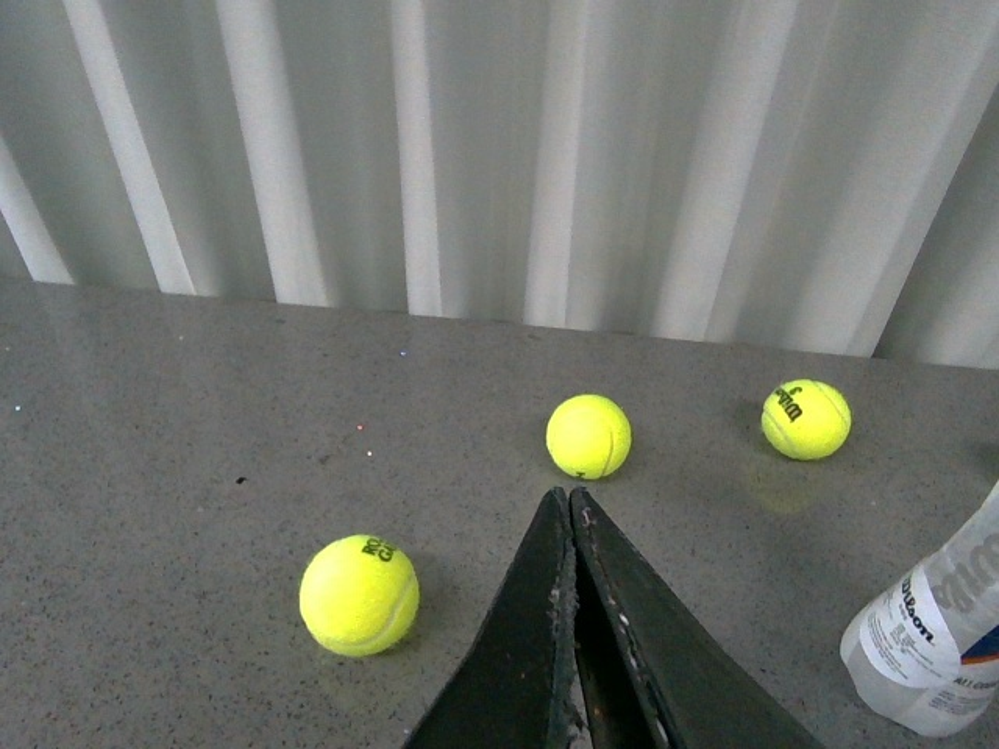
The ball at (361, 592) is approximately 6.5 cm in width.
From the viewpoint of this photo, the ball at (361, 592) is 33.5 cm away.
